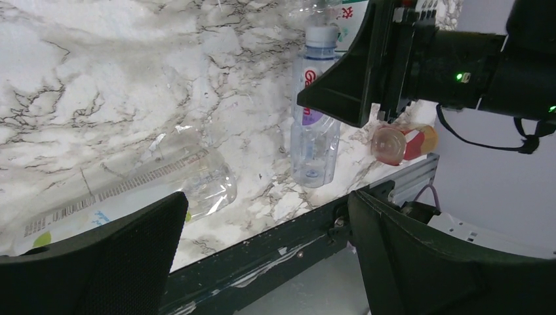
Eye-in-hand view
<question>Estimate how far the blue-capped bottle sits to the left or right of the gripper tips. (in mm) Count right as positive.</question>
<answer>47</answer>
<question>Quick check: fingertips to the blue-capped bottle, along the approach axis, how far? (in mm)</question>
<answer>144</answer>
